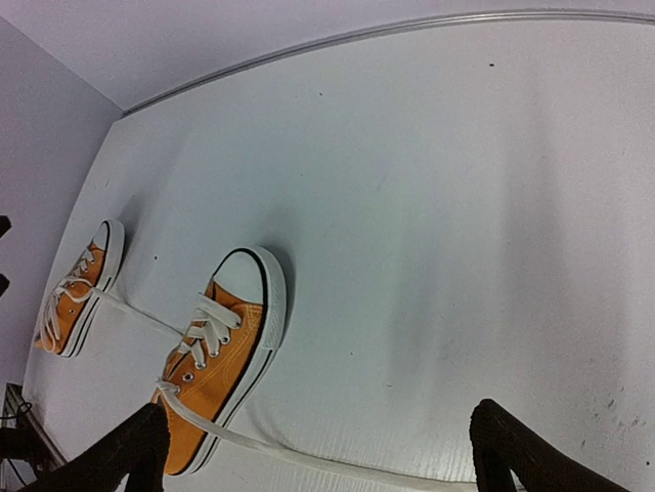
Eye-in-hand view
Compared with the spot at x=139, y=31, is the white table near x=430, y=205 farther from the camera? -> no
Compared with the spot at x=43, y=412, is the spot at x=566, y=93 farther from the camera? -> no
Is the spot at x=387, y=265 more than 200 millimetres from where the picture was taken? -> yes
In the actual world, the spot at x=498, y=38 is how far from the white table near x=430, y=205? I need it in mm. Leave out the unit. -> 232
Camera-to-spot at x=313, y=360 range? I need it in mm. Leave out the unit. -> 290
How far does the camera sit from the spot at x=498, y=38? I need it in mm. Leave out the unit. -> 320
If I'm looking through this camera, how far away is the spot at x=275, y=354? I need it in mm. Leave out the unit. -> 308
